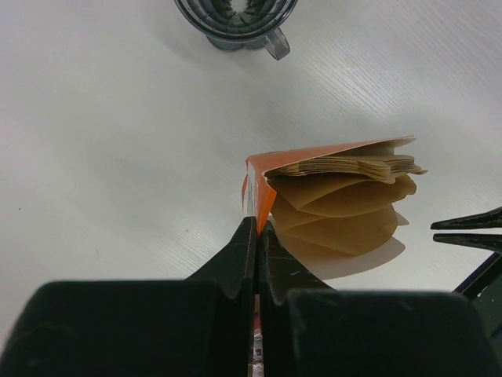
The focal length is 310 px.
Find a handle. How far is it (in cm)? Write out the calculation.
Pixel: (276, 45)
Opposite edges: (269, 34), (285, 56)
Apparent size = sqrt((285 - 269)^2 + (56 - 34)^2) = 27 px
True size ≈ 2.3 cm
Depth = focal length * true size / apparent size = 310 * 2.3 / 27 = 26.4 cm
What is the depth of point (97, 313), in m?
0.03
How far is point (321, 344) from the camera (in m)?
0.03
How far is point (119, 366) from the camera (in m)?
0.03
